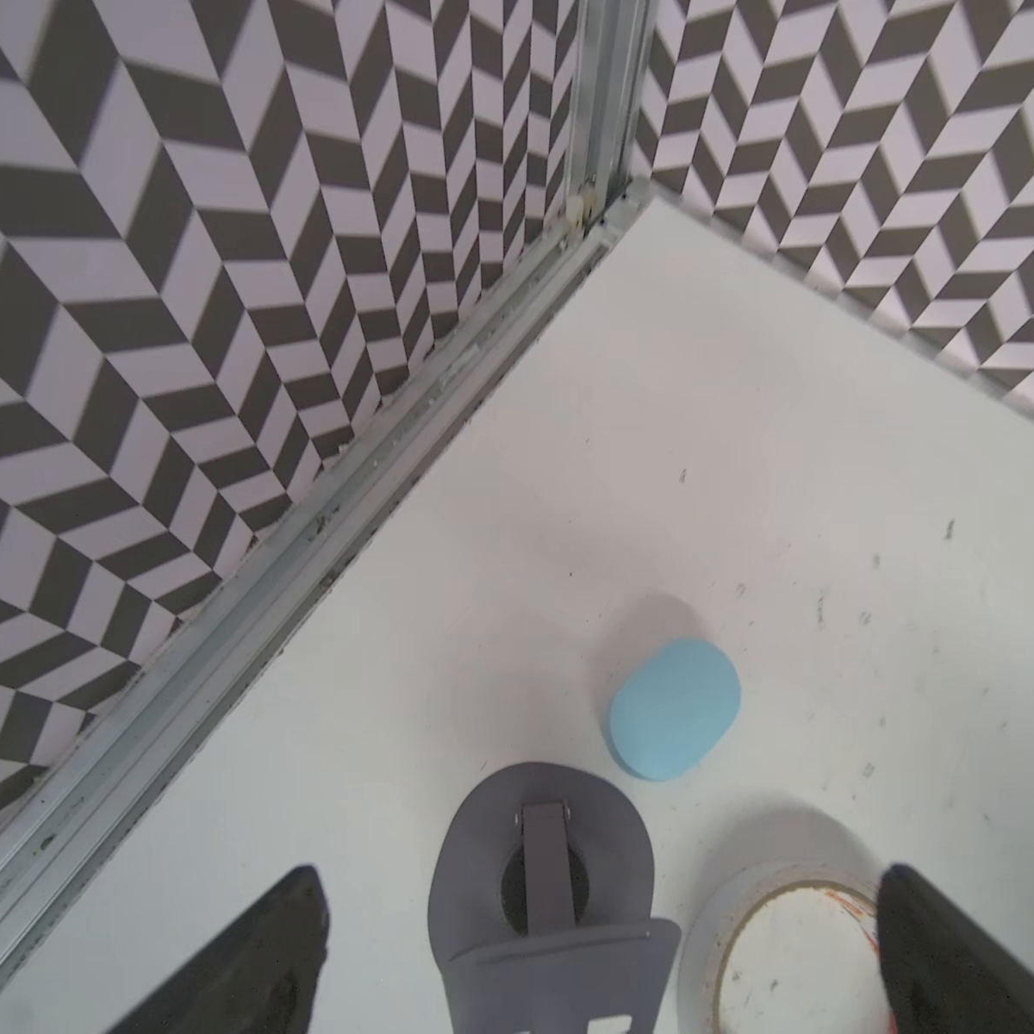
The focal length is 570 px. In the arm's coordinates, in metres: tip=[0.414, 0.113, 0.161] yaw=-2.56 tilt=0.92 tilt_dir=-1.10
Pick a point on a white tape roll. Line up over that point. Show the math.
White tape roll: pixel (793, 949)
Where the gripper would land: (530, 877)
Error right in the image ≈ 0.103 m
Error up in the image ≈ -0.023 m
Image right, in the arm's axes = (cos(yaw), sin(yaw)) = (cos(-2.56), sin(-2.56)) = (-0.836, -0.549)
Image up, in the arm's axes = (-sin(yaw), cos(yaw)) = (0.549, -0.836)
Move = error right × image right + error up × image up = 0.103 × (-0.836, -0.549) + (-0.023) × (0.549, -0.836) = (-0.099, -0.037) m
Target = tip + move = (0.414, 0.113) + (-0.099, -0.037) = (0.315, 0.076) m
Distance to move = √((-0.099)² + (-0.037)²) = 0.106 m
Lined up before the move (within 0.02 m)? 0.106 ≥ 0.02, so no
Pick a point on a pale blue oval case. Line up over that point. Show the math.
Pale blue oval case: pixel (675, 707)
Where the gripper would land: (530, 877)
Error right in the image ≈ 0.054 m
Error up in the image ≈ 0.057 m
Image right, in the arm's axes = (cos(yaw), sin(yaw)) = (cos(-2.56), sin(-2.56)) = (-0.836, -0.549)
Image up, in the arm's axes = (-sin(yaw), cos(yaw)) = (0.549, -0.836)
Move = error right × image right + error up × image up = 0.054 × (-0.836, -0.549) + 0.057 × (0.549, -0.836) = (-0.014, -0.077) m
Target = tip + move = (0.414, 0.113) + (-0.014, -0.077) = (0.400, 0.036) m
Distance to move = √((-0.014)² + (-0.077)²) = 0.078 m
Lined up before the move (within 0.02 m)? 0.078 ≥ 0.02, so no
